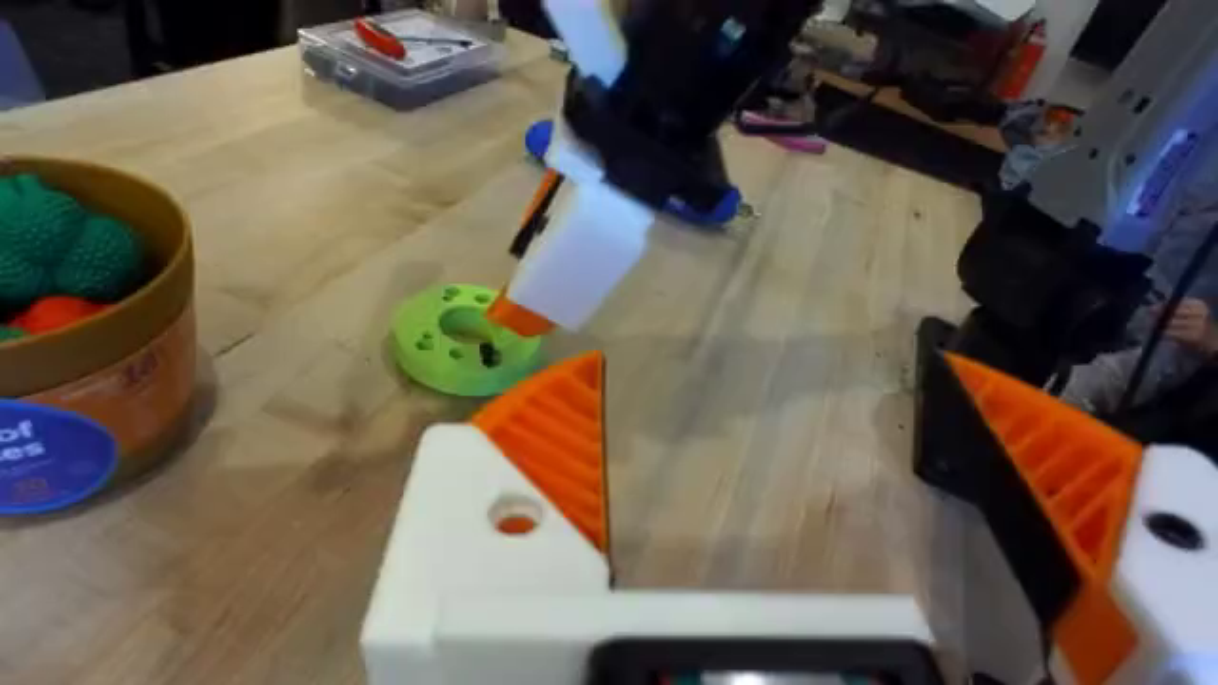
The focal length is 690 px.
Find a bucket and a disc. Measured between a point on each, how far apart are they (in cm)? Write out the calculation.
Bucket: pixel (96, 362), depth ≈ 25.2 cm
Disc: pixel (465, 339), depth ≈ 42.9 cm
Gap in the image plane ≈ 10.0 cm
Depth gap = 42.9 - 25.2 = 17.7 cm
Total distance = √(gap in the image plane² + depth gap²) = √(10.0² + 17.7²) = 20.3 cm
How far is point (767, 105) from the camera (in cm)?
135.2
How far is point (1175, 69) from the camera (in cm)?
33.8
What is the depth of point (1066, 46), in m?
1.922
